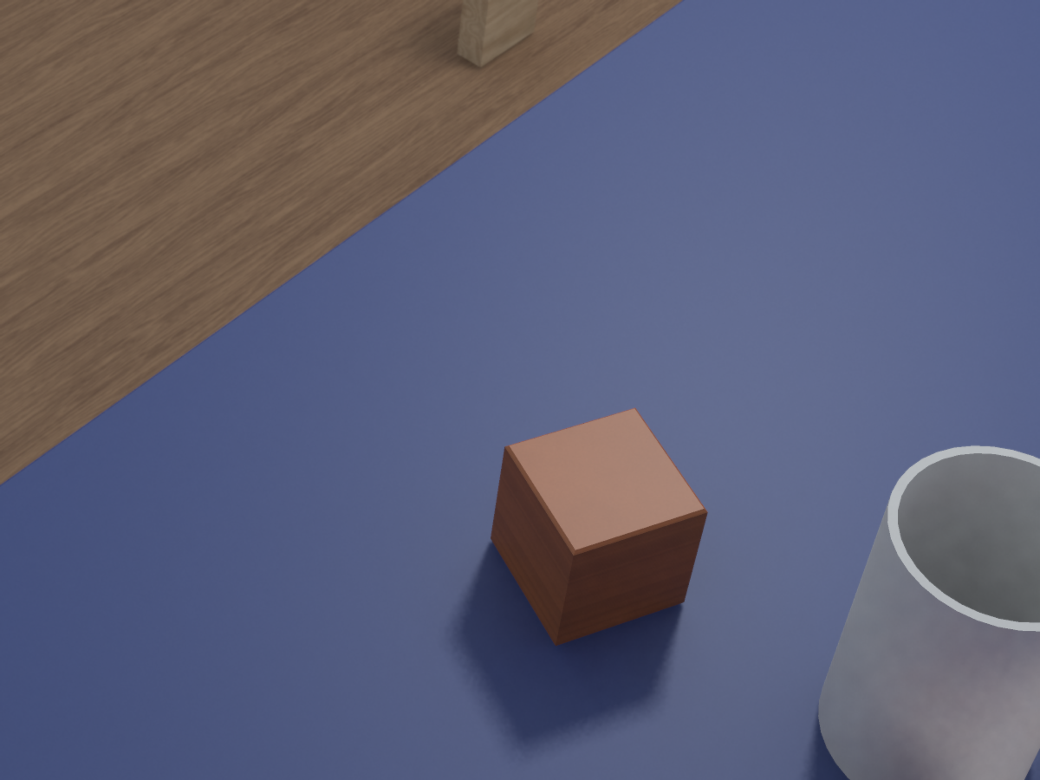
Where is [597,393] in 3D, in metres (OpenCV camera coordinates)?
(0.028, 0.001, 0.785)

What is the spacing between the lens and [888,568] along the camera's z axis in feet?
2.05

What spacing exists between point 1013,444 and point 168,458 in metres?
0.31

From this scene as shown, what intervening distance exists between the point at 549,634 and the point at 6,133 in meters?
1.61

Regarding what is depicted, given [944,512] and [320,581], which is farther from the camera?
[320,581]

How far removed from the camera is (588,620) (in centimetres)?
70.1

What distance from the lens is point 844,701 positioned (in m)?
0.67

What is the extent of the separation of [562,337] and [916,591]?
22.6 cm

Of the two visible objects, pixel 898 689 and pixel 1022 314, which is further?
pixel 1022 314

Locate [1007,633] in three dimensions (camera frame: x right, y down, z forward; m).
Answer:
(0.137, 0.068, 0.605)

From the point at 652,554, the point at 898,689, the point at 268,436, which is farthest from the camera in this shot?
the point at 268,436

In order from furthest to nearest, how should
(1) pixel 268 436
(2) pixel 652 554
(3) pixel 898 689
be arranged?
(1) pixel 268 436, (2) pixel 652 554, (3) pixel 898 689

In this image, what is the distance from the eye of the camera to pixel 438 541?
729mm

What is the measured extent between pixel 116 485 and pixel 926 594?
0.917 feet

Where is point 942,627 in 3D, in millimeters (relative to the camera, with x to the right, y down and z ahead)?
(120, 68, 613)

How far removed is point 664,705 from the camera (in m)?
0.69

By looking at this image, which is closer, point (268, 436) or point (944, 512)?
point (944, 512)

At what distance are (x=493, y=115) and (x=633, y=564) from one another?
163.6 cm

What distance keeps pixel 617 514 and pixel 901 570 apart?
4.01 inches

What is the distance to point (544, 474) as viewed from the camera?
2.263 ft

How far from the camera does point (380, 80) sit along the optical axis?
2307 millimetres

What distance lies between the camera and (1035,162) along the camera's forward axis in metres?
0.91

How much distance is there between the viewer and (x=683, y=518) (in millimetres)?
684
